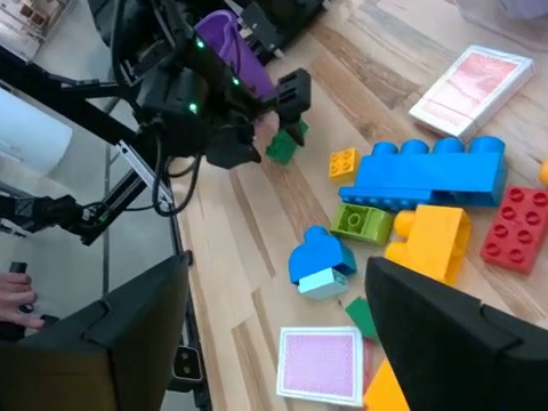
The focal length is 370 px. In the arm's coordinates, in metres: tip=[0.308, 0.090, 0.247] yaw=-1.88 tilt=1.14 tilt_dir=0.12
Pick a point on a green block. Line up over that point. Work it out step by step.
Green block: at (363, 223)
Going straight down, the gripper lands at: (499, 387)
Gap right in the picture ≈ -0.065 m
Gap up in the picture ≈ 0.158 m
Picture right, in the arm's axes = (cos(yaw), sin(yaw)) = (cos(-1.88), sin(-1.88)) = (-0.304, -0.953)
Picture up, in the arm's axes = (-sin(yaw), cos(yaw)) = (0.953, -0.304)
Move = gap right · picture right + gap up · picture up = -0.065 · (-0.304, -0.953) + 0.158 · (0.953, -0.304) = (0.170, 0.014) m
New position = tip + move = (0.308, 0.090) + (0.170, 0.014) = (0.478, 0.104) m
Length of the move = √(0.170² + 0.014²) = 0.171 m
Already lined up (within 0.02 m)? 0.171 ≥ 0.02, so no
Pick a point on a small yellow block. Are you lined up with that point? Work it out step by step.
Small yellow block: at (346, 159)
Going straight down, the gripper lands at: (499, 387)
Gap right in the picture ≈ -0.067 m
Gap up in the picture ≈ 0.243 m
Picture right, in the arm's axes = (cos(yaw), sin(yaw)) = (cos(-1.88), sin(-1.88)) = (-0.304, -0.953)
Picture up, in the arm's axes = (-sin(yaw), cos(yaw)) = (0.953, -0.304)
Move = gap right · picture right + gap up · picture up = -0.067 · (-0.304, -0.953) + 0.243 · (0.953, -0.304) = (0.252, -0.010) m
New position = tip + move = (0.308, 0.090) + (0.252, -0.010) = (0.560, 0.080) m
Length of the move = √(0.252² + (-0.010)²) = 0.252 m
Lined up (within 0.02 m)? 0.252 ≥ 0.02, so no
